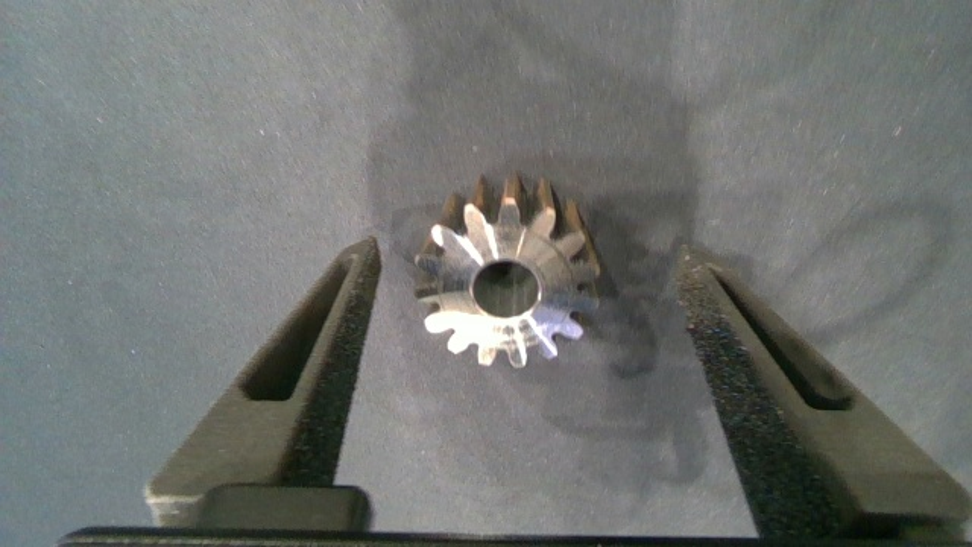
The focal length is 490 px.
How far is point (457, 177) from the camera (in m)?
0.126
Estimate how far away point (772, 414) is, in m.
0.079
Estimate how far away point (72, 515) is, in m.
0.190
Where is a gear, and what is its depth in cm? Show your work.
Position in the image: (504, 287)
Edges: (422, 271), (599, 271)
Apparent size = 599 - 422 = 177 px
Real size: about 4.0 cm
Distance = focal length * real size / apparent size = 490 * 4.0 / 177 = 11.1 cm
